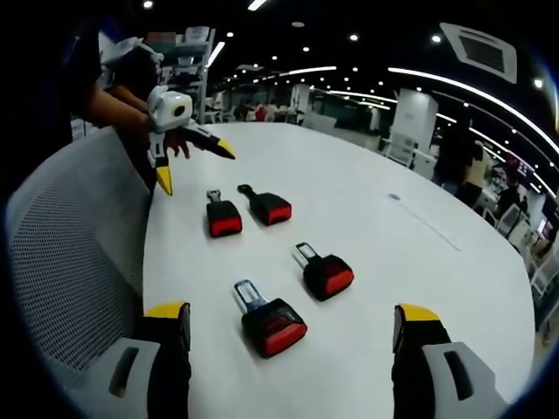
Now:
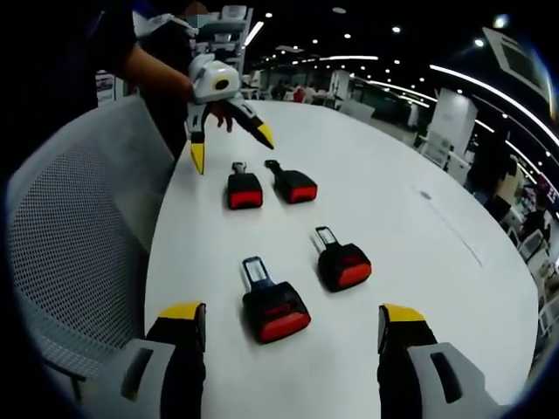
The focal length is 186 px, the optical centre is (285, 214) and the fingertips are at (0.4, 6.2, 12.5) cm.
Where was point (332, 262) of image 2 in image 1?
[316, 274]
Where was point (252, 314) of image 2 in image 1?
[253, 332]
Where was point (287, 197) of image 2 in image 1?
[264, 219]
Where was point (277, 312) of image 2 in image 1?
[275, 326]
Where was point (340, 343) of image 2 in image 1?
[338, 345]
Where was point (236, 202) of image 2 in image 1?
[217, 230]
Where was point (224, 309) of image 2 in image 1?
[225, 331]
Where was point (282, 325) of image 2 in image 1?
[282, 337]
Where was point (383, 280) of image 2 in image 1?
[368, 283]
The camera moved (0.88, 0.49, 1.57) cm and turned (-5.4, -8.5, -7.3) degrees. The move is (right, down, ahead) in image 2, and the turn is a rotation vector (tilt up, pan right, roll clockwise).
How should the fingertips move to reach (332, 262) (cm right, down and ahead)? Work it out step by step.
In image 1: (316, 274)
Lens distortion: small
Without the rotation = (316, 274) rotated by (5.4, 8.5, 7.3) degrees = (337, 262)
Parallax in x = 337 − 332 = 5 px, too small to triangulate
Estimated depth ≈ 18.8 cm
Right of the camera ≈ 5.0 cm
Down from the camera ≈ 5.1 cm
Offset = (right, down, depth) − fingertips = (5.0, 5.1, 18.8) − (0.4, 6.2, 12.5) = (4.6, -1.1, 6.3) cm
Between the fingers? no
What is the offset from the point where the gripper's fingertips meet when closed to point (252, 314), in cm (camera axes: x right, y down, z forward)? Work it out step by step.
In image 1: (253, 332)
Lens distortion: too large to triangulate
Estimated depth ≈ 14.0 cm
Right of the camera ≈ -2.8 cm
Down from the camera ≈ 8.5 cm
Offset = (right, down, depth) − fingertips = (-2.8, 8.5, 14.0) − (0.4, 6.2, 12.5) = (-3.2, 2.3, 1.5) cm
Between the fingers? no
